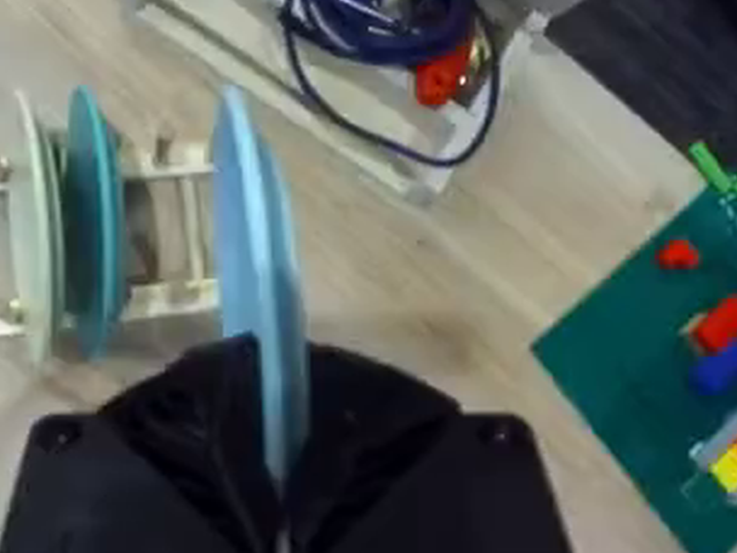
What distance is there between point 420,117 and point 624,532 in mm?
250

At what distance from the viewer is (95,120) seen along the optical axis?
32.7cm

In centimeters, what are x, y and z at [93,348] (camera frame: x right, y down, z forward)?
(-11.2, 2.9, 35.2)

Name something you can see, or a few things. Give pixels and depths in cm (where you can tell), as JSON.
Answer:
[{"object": "dish rack", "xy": [173, 299], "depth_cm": 42.1}, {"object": "light blue plate", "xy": [260, 236]}]

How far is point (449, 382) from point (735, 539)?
0.614 ft

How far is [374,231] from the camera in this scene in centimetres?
47.0

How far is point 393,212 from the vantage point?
18.66 inches

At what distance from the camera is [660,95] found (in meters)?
1.643

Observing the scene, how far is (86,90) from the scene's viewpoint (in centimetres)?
34.4

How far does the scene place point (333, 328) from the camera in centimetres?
45.9

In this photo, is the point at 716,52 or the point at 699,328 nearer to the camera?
the point at 699,328

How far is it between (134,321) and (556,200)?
9.36 inches

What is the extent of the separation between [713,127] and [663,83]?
0.123 m

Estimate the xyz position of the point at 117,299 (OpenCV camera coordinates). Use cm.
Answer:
(-9.6, 0.9, 33.1)

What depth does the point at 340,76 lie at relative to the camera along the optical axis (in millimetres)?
462

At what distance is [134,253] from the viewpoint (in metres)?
0.432

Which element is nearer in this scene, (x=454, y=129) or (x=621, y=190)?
(x=454, y=129)

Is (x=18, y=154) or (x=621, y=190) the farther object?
(x=621, y=190)
